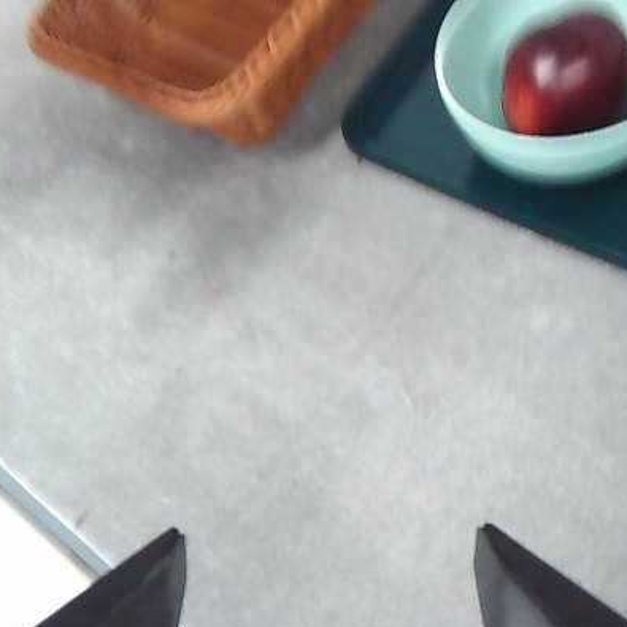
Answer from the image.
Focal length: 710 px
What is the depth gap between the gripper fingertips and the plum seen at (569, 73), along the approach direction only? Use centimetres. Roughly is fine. 24
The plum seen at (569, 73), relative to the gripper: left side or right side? right
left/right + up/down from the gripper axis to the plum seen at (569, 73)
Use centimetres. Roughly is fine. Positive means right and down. (11, -8)
